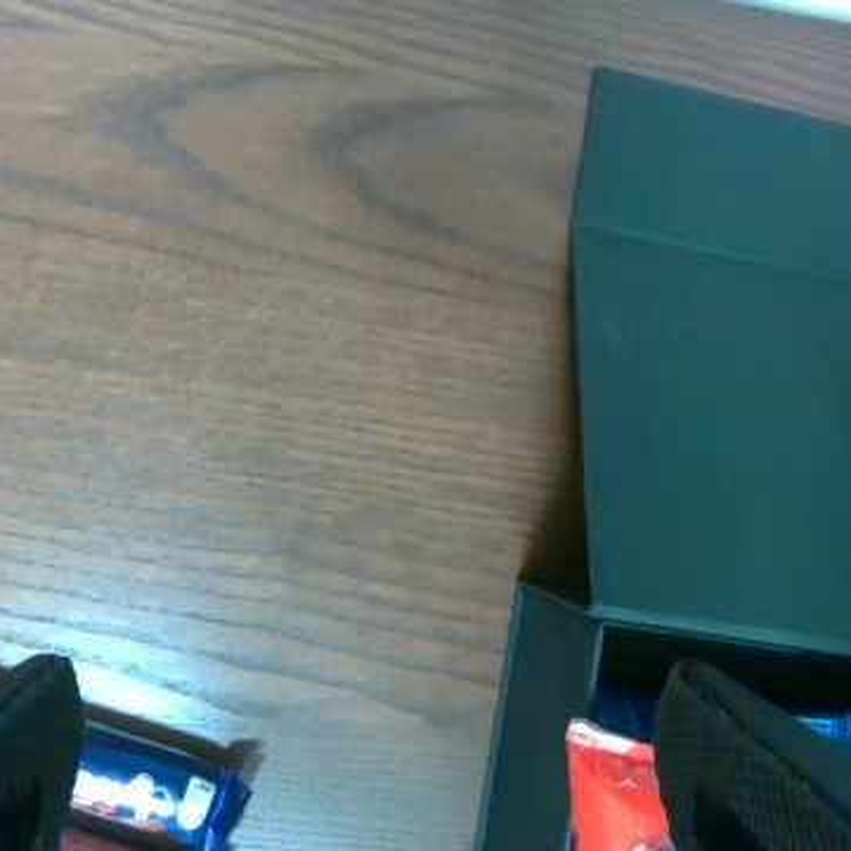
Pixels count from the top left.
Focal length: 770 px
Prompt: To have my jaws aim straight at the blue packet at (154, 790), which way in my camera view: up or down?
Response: down

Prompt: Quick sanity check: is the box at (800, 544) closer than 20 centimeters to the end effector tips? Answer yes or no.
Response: no

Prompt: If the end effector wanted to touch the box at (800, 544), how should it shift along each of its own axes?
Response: right: 16.5 centimeters, down: 9.4 centimeters and forward: 16.8 centimeters

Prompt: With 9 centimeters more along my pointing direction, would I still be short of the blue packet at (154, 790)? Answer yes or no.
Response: yes

